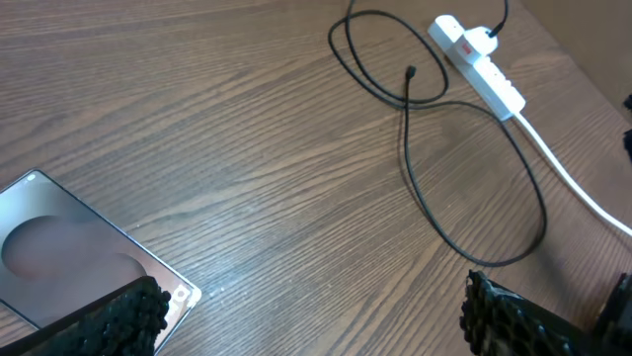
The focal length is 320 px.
Would lining up on the phone mean heading right? Write 1 for yes and 0 for no.
=> 0
How much approach distance remains between the fingertips and the phone (cm)? No need to be exact. Write numbers in words.
=> eleven centimetres
